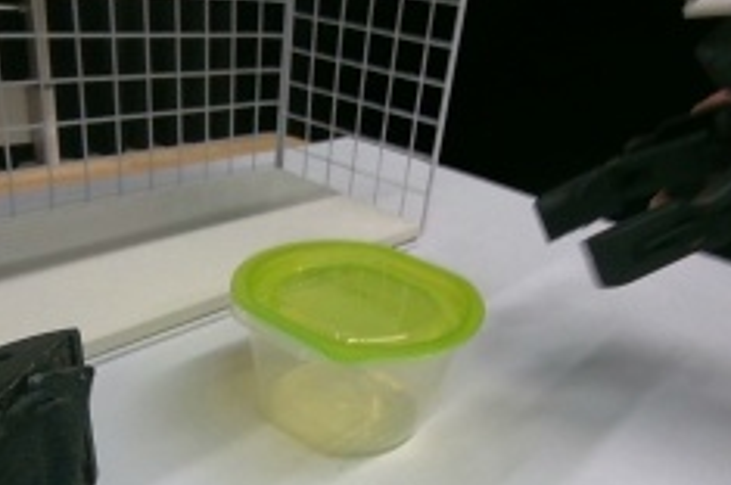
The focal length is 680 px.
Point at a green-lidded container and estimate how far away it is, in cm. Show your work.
Pixel: (362, 315)
Opposite edges: (238, 273), (436, 391)
Span in pixels = sqrt((436 - 238)^2 + (391 - 273)^2) = 230 px
Actual span: about 9.5 cm
Depth = focal length * actual span / span in pixels = 680 * 9.5 / 230 = 28.1 cm
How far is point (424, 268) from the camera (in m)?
0.316
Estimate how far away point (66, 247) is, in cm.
39.2
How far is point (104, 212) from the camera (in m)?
0.444
